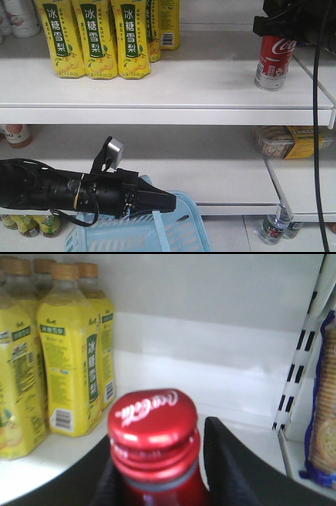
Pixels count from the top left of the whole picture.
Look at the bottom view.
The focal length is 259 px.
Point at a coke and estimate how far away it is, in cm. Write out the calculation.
Position in the image: (152, 416)
Edges: (111, 457), (199, 444)
Apparent size = √((199 - 111)² + (457 - 444)²) = 89 px
Physical size ≈ 2.7 cm
Distance from the camera = focal length × physical size / apparent size = 259 × 2.7 / 89 = 7.9 cm
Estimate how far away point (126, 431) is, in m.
0.075
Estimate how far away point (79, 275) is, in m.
0.304
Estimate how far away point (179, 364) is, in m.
0.407
